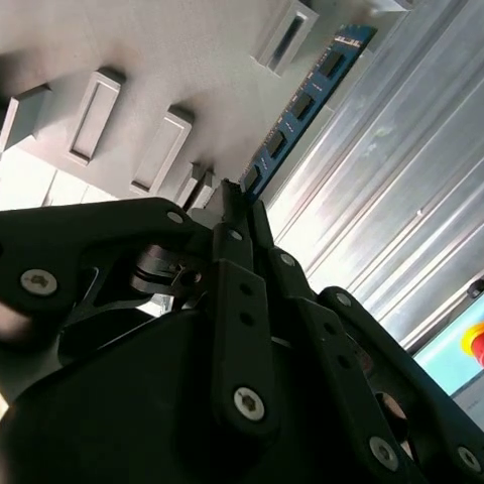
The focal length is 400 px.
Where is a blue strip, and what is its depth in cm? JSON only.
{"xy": [352, 39], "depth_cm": 14.4}
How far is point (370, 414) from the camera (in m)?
0.08
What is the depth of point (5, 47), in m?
0.23
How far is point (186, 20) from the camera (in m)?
0.22
